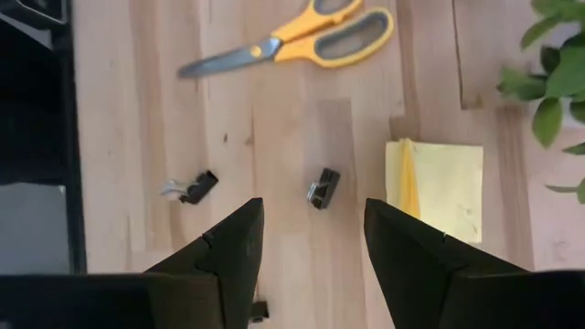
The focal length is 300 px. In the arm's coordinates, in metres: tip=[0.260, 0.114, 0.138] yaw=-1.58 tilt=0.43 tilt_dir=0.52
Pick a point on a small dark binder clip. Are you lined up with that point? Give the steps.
Small dark binder clip: at (322, 188)
Where the gripper would land: (343, 184)
Offset right in the picture ≈ -0.017 m
Offset up in the picture ≈ -0.003 m
Picture right, in the arm's axes = (cos(yaw), sin(yaw)) = (cos(-1.58), sin(-1.58)) = (-0.009, -1.000)
Picture up, in the arm's axes = (-sin(yaw), cos(yaw)) = (1.000, -0.009)
Move = offset right · picture right + offset up · picture up = -0.017 · (-0.009, -1.000) + (-0.003) · (1.000, -0.009) = (-0.003, 0.017) m
New position = tip + move = (0.260, 0.114) + (-0.003, 0.017) = (0.257, 0.131) m
Length of the move = √((-0.003)² + 0.017²) = 0.017 m
Lined up (within 0.02 m)? 0.017 < 0.02, so yes
